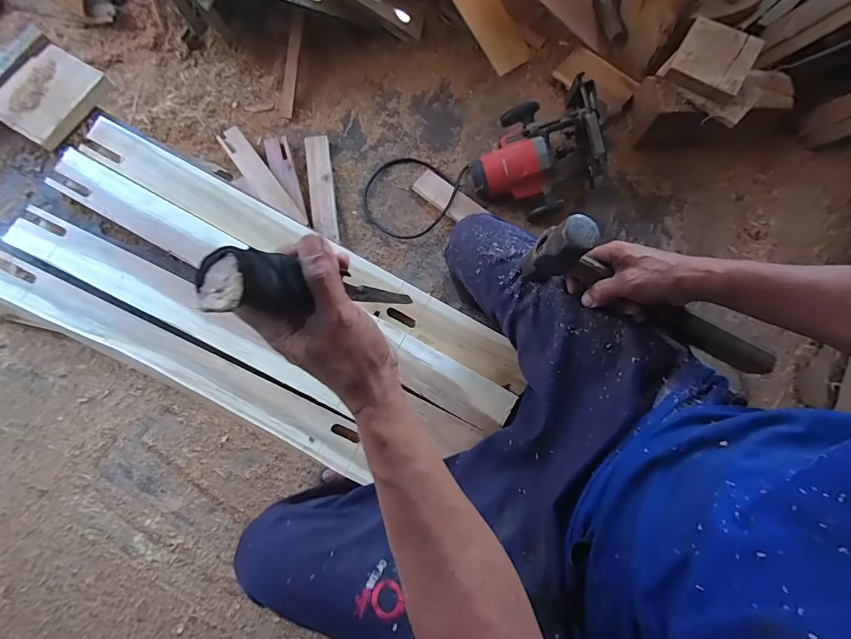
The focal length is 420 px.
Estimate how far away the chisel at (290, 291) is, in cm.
35.7
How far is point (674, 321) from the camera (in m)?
0.448
